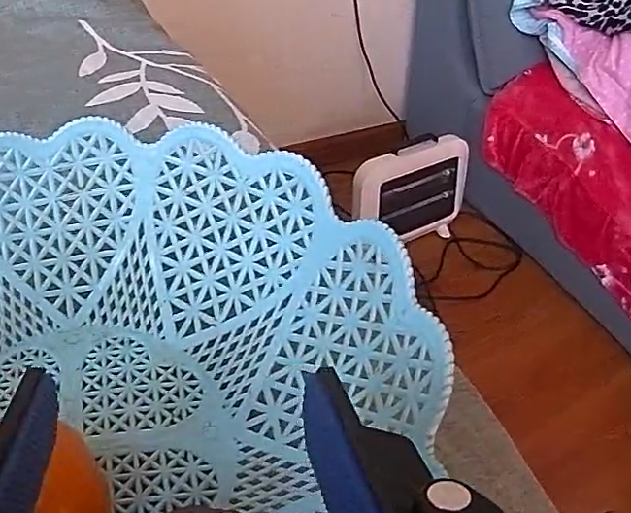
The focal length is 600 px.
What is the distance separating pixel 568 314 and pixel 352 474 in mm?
1333

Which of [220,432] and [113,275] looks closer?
[220,432]

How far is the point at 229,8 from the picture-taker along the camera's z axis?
48.69 inches

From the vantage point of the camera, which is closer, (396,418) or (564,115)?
(396,418)

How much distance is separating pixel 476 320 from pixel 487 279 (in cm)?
13.1

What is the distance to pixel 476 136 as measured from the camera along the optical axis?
4.699 feet

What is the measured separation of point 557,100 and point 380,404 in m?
1.24

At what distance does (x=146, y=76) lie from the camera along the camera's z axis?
0.36 meters

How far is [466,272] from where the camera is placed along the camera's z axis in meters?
1.37

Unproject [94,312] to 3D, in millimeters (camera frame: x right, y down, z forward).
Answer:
(-82, 21, 212)

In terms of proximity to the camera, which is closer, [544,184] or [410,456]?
[410,456]

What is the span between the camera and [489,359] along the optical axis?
1.19 metres

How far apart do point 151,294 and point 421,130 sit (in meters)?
1.49

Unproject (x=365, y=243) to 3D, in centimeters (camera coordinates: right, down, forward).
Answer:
(1.5, -0.4, 17.6)

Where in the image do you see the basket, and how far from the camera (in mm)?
(105,258), 216 mm

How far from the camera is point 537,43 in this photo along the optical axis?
4.114 ft

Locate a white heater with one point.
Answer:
(415, 179)

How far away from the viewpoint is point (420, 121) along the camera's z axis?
1.61 m

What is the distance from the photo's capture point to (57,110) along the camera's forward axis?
0.33m
